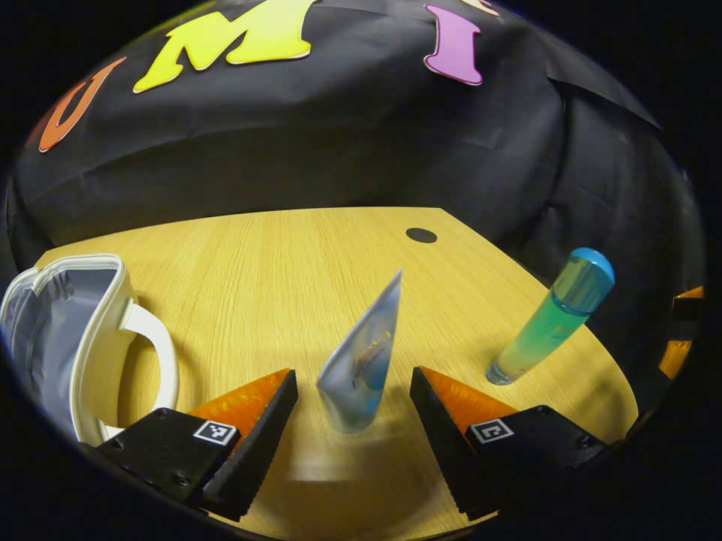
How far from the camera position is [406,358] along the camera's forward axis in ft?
0.609

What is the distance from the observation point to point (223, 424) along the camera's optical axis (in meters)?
0.069

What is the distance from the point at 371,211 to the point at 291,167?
0.175 meters

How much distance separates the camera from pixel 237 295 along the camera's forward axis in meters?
0.225

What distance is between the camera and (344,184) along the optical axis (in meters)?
0.399

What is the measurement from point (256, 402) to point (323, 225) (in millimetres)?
320

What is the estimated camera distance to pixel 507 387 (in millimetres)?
160

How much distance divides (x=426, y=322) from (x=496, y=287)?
0.135 m

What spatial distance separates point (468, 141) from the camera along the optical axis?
1.225 feet

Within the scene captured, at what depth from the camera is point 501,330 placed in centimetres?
21.9

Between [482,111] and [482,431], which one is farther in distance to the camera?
[482,111]

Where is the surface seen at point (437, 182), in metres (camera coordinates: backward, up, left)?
(-0.429, 0.199, -0.152)

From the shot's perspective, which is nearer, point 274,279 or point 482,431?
point 482,431

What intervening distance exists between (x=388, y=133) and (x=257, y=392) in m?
0.430

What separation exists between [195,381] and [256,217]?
1.045ft

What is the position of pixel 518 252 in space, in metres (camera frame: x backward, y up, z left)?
(-0.566, 0.058, -0.444)

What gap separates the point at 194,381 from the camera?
13.8 centimetres

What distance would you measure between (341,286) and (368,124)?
305 millimetres

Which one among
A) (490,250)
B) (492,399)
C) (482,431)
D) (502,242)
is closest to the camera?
(482,431)

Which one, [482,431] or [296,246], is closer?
[482,431]

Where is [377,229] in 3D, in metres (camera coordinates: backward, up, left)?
(-0.375, 0.074, -0.027)

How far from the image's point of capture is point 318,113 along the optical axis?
0.294m

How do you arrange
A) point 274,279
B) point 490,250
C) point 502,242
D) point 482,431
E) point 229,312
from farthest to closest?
point 502,242
point 490,250
point 274,279
point 229,312
point 482,431
